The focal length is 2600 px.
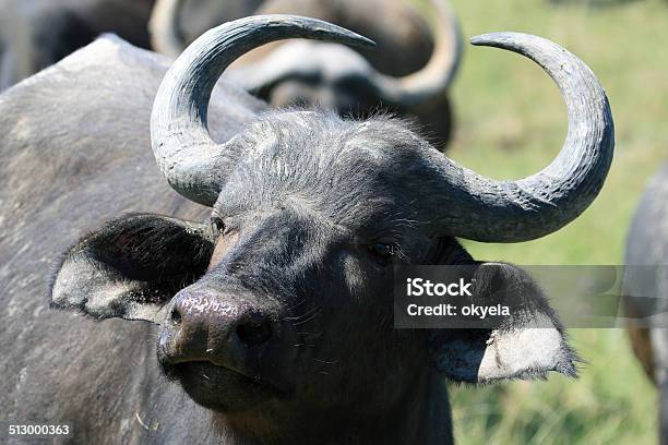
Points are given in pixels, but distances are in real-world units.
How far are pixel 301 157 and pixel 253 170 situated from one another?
0.17 m

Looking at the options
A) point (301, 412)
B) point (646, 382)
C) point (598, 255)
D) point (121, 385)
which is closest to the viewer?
point (301, 412)

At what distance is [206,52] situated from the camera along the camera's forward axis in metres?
9.23

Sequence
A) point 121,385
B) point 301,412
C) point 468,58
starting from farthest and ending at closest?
point 468,58 > point 121,385 > point 301,412

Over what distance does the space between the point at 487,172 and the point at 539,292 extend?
21222 millimetres

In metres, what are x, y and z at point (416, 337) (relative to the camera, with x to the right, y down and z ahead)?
(0.29, 0.40, 9.03)

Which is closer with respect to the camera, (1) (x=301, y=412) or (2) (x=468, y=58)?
(1) (x=301, y=412)

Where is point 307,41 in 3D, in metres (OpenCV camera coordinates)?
(-0.26, -1.73, 24.84)

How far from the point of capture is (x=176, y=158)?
9.14 m

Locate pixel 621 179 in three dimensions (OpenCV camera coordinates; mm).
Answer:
(3267, -490, 29547)

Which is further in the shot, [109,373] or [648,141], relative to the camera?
[648,141]

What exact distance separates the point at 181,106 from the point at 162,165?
23 cm

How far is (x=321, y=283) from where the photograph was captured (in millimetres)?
8234

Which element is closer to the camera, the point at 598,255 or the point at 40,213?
the point at 40,213

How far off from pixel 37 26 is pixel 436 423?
14964mm

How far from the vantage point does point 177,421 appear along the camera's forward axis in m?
9.48

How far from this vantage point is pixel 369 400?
8.84 meters

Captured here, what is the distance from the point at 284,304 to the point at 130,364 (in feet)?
7.54

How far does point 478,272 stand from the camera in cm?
887

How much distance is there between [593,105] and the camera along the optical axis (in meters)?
8.71

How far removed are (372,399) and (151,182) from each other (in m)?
2.40

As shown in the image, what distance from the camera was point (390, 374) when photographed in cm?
891

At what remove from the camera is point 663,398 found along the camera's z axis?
600 inches
